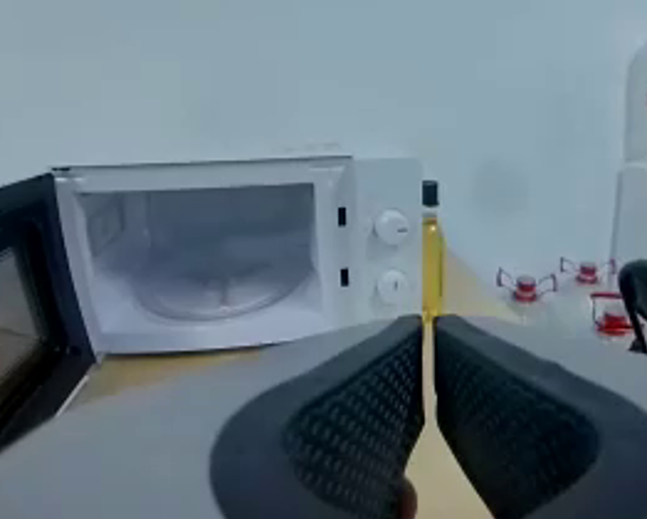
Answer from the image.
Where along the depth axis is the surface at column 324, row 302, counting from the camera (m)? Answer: It's about 0.485 m away.
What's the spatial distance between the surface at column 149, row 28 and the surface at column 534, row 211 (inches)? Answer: Best guess: 51.5 in.
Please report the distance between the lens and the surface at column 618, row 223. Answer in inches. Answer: Estimated at 45.9 in.
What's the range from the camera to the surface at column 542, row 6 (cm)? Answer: 85.8 cm.
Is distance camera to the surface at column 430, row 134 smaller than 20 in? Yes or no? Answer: no
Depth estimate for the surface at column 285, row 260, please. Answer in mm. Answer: About 646 mm from the camera.
